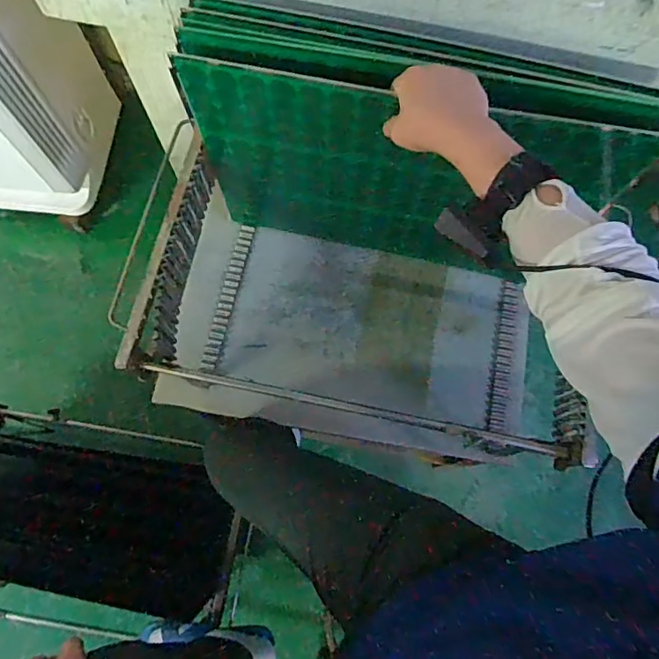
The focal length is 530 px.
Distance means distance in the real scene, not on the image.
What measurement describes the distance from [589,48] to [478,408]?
0.536m

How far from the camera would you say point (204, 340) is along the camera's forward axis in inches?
35.70

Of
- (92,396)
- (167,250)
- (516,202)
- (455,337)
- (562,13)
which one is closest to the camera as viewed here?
(516,202)

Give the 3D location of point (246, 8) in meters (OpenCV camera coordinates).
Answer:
(-0.096, -0.370, 0.612)

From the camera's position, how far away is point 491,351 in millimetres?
911

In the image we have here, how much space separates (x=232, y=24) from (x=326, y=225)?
1.229 ft

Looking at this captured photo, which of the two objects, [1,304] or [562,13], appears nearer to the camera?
[562,13]

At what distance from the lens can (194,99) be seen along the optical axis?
0.644 meters

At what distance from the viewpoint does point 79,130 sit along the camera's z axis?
139.3 cm

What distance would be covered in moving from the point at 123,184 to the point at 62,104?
26.1 centimetres

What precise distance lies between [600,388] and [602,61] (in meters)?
0.453

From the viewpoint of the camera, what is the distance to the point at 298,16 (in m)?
0.605

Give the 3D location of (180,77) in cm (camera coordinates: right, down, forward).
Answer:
(-17.1, -28.9, 60.9)

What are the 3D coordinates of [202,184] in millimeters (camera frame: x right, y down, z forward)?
(-186, -212, 775)

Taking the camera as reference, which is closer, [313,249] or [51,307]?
[313,249]

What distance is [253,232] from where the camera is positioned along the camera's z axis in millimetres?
979

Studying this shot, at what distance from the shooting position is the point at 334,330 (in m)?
0.935

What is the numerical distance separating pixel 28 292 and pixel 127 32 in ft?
3.251

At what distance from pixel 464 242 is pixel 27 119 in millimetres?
1117

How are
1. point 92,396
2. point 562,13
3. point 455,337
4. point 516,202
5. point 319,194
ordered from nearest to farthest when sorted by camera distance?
1. point 516,202
2. point 562,13
3. point 319,194
4. point 455,337
5. point 92,396

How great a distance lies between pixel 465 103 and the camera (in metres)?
0.536

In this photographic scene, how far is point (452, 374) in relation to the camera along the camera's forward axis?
0.918 metres

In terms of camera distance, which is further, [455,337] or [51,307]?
[51,307]
